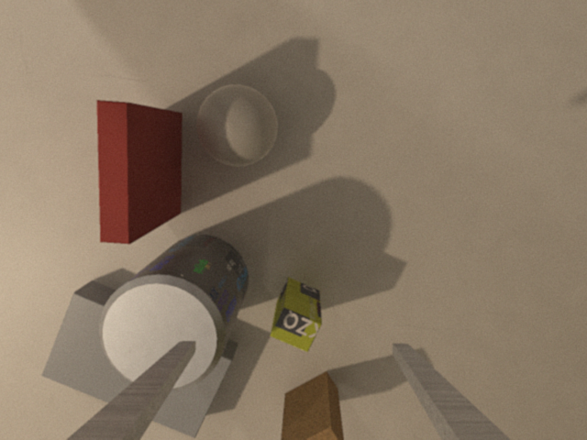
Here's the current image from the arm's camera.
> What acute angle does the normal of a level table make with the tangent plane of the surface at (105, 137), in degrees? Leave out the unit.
90
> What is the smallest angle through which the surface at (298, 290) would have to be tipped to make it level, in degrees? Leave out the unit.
90
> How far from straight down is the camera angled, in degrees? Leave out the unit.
11
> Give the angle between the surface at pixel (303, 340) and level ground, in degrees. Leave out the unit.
0
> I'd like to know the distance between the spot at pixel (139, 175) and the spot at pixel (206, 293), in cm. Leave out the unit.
8.1
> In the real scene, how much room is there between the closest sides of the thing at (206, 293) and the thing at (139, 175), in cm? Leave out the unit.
1.9
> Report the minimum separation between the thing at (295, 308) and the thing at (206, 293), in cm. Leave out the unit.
2.6
